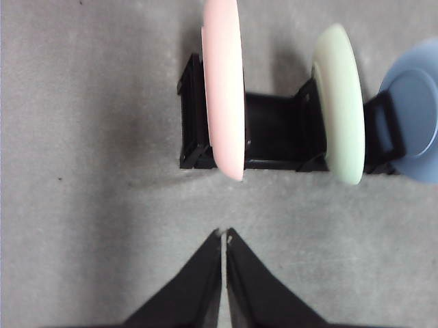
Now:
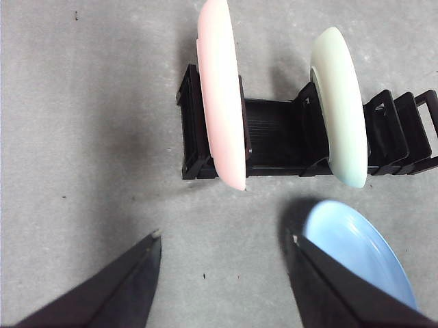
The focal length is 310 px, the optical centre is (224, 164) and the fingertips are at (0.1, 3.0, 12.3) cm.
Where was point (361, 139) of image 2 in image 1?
[359, 139]
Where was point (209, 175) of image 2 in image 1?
[207, 165]
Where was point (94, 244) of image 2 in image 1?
[89, 227]
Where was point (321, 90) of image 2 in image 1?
[322, 88]
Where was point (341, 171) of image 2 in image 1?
[338, 168]
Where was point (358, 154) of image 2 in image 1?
[355, 153]
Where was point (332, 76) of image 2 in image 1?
[334, 75]
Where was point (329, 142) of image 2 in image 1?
[327, 139]
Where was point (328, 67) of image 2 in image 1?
[330, 66]
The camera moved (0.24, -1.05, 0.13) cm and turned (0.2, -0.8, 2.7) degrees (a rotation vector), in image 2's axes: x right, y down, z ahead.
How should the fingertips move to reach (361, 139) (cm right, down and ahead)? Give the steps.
Match in image 1: (359, 139)
Lens distortion: small
With the camera's turn undone = (359, 139) rotated by (-0.2, 0.8, -2.7) degrees = (363, 133)
Disparity in y = 133 - 139 = -6 px, too small to triangulate
Depth: about 30.9 cm
Right of the camera: about 13.5 cm
Down from the camera: about -2.5 cm
Offset = (right, down, depth) - fingertips = (13.5, -2.5, 30.9) - (0.1, 3.0, 12.3) = (13.4, -5.5, 18.6) cm
If I closed now, would that point be between the fingertips? no
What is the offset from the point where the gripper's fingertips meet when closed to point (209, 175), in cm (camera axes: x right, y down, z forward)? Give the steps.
Match in image 1: (207, 165)
Lens distortion: small
With the camera's turn undone = (207, 165) rotated by (-0.2, 0.8, -2.7) degrees = (211, 167)
Disparity in y = 167 - 175 = -8 px, too small to triangulate
Depth: about 38.8 cm
Right of the camera = (x - centre x) * depth / focal length = (209 - 224) * 38.8 / 310 = -1.9 cm
Down from the camera = (y - centre y) * depth / focal length = (175 - 164) * 38.8 / 310 = 1.4 cm
Offset = (right, down, depth) - fingertips = (-1.9, 1.4, 38.8) - (0.1, 3.0, 12.3) = (-2.0, -1.6, 26.5) cm
If I closed now, would that point be between the fingertips? no
